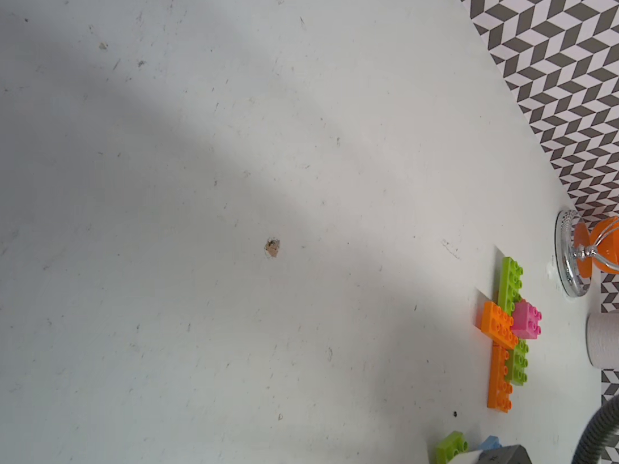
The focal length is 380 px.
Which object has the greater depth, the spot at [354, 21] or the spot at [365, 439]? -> I think the spot at [354, 21].
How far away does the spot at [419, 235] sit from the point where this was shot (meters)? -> Approximately 0.345 m.
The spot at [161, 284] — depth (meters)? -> It's about 0.200 m away.
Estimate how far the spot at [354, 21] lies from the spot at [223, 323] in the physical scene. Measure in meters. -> It's about 0.259 m.
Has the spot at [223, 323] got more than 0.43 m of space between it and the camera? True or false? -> False
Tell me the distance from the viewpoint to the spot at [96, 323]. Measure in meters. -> Maybe 0.181 m.
